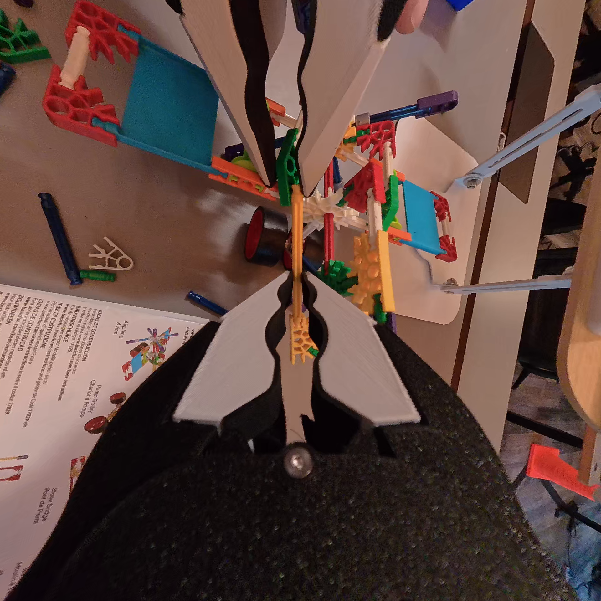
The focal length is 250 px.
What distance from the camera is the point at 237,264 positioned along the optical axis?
0.208 meters

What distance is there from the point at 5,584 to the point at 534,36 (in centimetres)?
82.0

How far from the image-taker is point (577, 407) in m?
0.147

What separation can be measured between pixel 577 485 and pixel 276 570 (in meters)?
3.395

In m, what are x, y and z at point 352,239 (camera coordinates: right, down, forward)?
(0.054, -0.063, 0.260)

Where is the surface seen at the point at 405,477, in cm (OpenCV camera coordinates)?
(2.0, 3.5, 4.9)

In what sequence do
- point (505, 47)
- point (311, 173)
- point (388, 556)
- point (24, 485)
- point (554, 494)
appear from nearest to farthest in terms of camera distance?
point (388, 556) → point (311, 173) → point (24, 485) → point (505, 47) → point (554, 494)

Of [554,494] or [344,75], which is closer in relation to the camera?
[344,75]

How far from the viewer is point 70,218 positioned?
0.158 m

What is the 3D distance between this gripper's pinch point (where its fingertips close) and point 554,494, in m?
4.094

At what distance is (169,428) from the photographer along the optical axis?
0.200ft

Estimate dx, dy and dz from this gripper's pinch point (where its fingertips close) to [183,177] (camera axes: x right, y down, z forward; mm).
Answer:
(-87, -76, 33)

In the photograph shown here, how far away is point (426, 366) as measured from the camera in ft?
0.258

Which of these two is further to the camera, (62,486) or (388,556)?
(62,486)

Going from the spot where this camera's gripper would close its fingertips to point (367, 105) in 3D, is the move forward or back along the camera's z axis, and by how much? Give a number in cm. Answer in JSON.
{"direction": "forward", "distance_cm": 10.4}

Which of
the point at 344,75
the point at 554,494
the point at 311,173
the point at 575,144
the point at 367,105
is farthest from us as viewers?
the point at 554,494

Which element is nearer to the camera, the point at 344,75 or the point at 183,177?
the point at 344,75

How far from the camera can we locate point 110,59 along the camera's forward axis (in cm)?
11.7

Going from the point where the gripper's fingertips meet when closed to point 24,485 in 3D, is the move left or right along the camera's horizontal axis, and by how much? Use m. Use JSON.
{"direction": "left", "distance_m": 0.158}

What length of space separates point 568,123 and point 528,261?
0.287 m

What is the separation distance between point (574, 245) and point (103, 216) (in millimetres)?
3261

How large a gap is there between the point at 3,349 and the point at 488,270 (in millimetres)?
512

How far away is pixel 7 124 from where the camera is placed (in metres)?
0.143

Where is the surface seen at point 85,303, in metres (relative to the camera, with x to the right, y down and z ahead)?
(-0.133, 0.002, 0.156)

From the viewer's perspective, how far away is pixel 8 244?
5.75 inches

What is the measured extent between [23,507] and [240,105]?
9.50 inches

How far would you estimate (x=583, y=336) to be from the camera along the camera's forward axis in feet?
0.488
